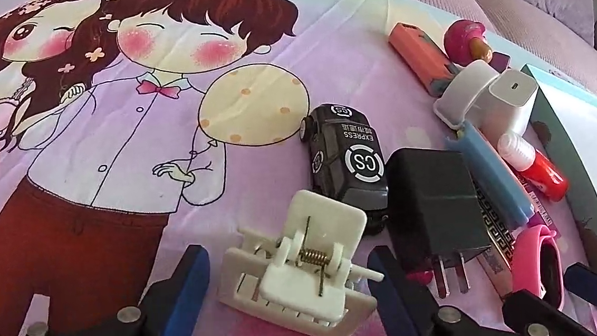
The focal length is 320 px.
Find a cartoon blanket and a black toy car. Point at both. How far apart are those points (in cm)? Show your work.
Cartoon blanket: at (112, 112), depth ~ 15.5 cm
Black toy car: at (346, 160), depth ~ 13.0 cm
Difference in the image plane ~ 12.1 cm
Depth difference = 15.5 - 13.0 = 2.5 cm
Straight-line distance = sqrt(difference in the image plane**2 + depth difference**2) = sqrt(12.1**2 + 2.5**2) = 12.4 cm
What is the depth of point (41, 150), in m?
0.131
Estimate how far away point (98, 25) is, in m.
0.189
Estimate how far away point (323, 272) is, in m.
0.092
